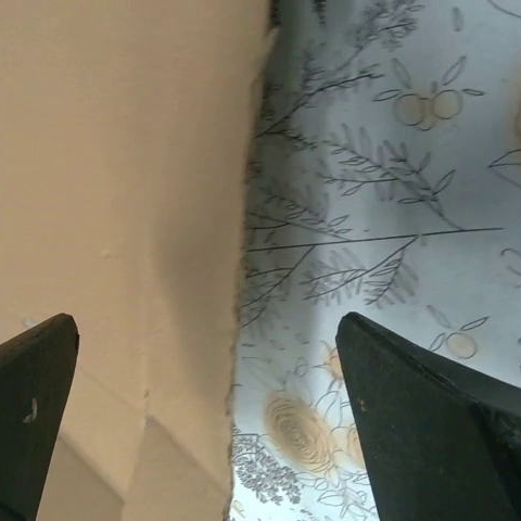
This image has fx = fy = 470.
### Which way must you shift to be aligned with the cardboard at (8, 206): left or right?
Left.

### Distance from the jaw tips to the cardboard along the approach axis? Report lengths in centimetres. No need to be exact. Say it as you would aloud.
Twelve centimetres.

